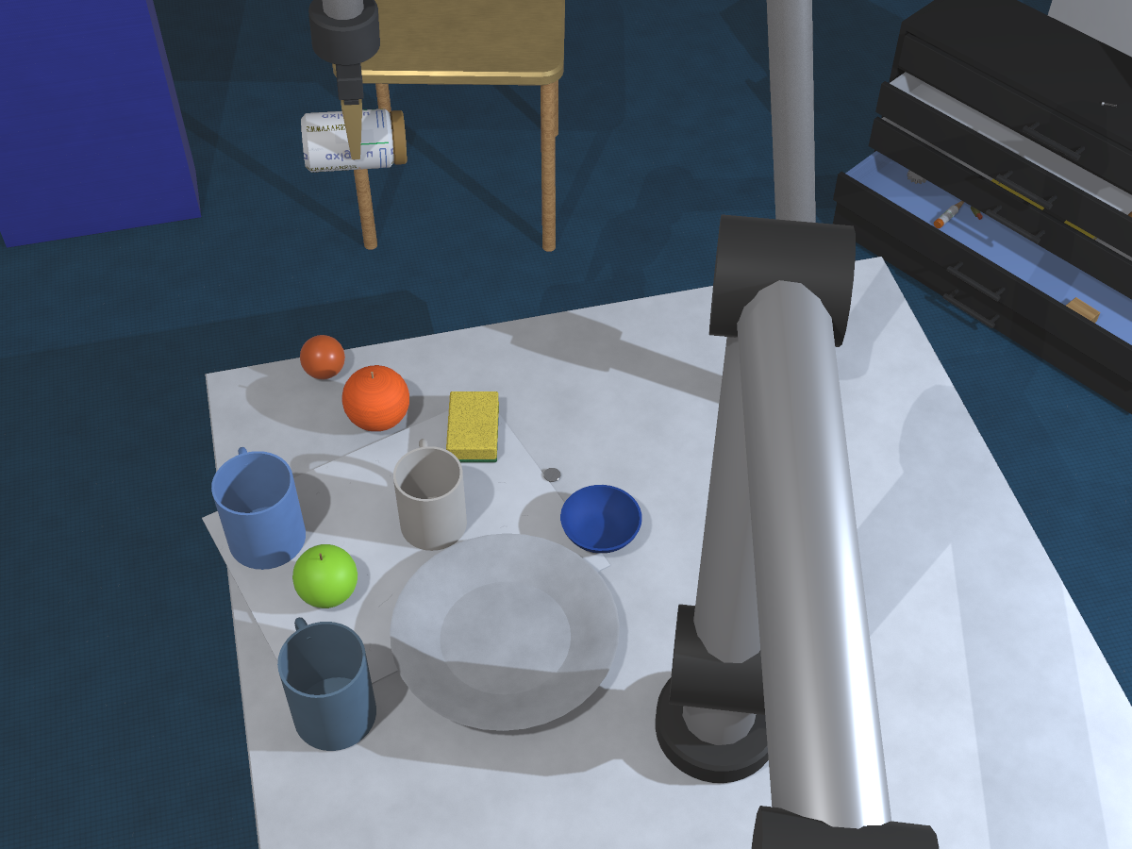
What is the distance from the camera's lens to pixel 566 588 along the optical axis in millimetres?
1626

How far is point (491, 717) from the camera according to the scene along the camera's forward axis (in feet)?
4.97

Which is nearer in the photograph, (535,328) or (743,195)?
(535,328)

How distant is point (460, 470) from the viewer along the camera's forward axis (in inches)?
63.96

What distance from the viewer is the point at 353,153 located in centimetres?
162.7

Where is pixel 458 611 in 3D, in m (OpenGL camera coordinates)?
(-0.120, -0.210, -1.612)

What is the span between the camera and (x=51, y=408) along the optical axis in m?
2.77

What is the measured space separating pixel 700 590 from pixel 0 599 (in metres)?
1.59

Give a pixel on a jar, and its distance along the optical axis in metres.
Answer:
(335, 144), 1.631 metres

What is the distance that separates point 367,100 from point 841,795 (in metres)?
2.75

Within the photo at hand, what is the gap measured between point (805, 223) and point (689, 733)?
23.06 inches

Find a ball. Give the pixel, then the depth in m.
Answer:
[322, 357], 1.802 m

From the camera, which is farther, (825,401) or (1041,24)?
(1041,24)

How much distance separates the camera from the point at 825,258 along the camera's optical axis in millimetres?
1126

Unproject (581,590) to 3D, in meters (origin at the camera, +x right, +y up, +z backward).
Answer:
(0.018, -0.187, -1.619)

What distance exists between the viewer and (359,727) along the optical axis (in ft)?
4.91

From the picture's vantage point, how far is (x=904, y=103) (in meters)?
2.85

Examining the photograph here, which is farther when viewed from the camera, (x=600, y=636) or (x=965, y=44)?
(x=965, y=44)

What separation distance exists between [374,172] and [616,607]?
186.0 cm
